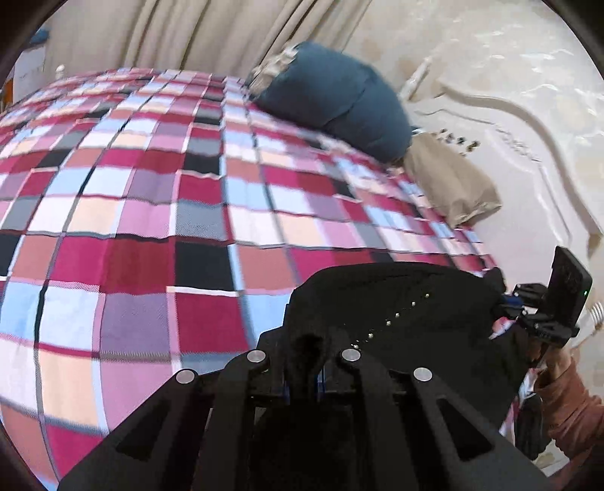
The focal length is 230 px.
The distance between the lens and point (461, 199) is 24.8 inches.
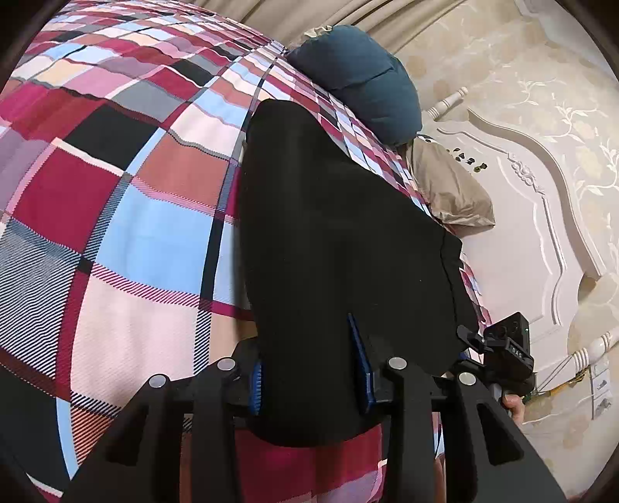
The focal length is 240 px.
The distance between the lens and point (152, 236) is 4.1 inches.
